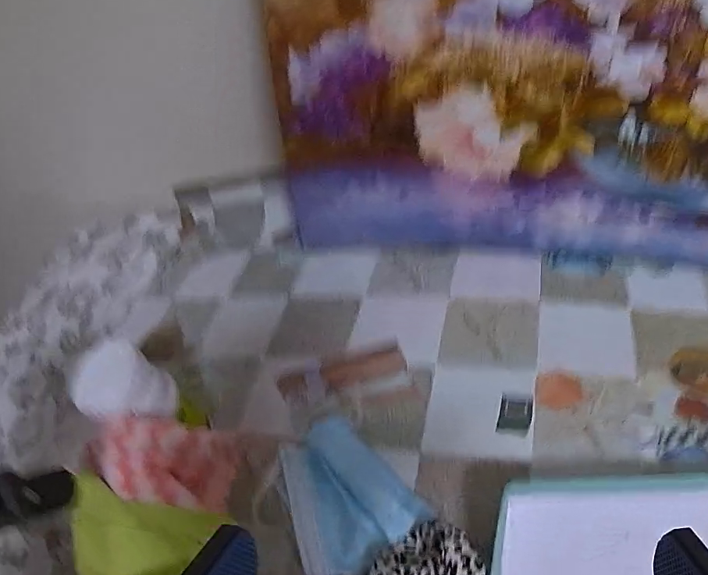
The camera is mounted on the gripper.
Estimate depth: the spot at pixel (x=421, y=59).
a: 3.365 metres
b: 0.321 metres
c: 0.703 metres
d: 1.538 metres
b

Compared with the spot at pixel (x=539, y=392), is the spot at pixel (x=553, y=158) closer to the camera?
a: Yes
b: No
b

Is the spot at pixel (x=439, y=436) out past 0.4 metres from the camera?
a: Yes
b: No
b

